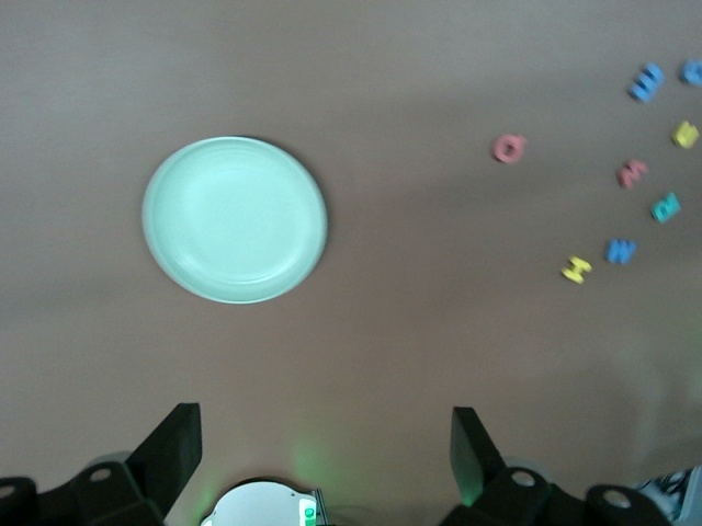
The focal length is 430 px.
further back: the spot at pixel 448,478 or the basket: not in view
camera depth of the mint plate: 50.6 cm
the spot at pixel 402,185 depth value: 52.6 cm
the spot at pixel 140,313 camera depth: 53.4 cm
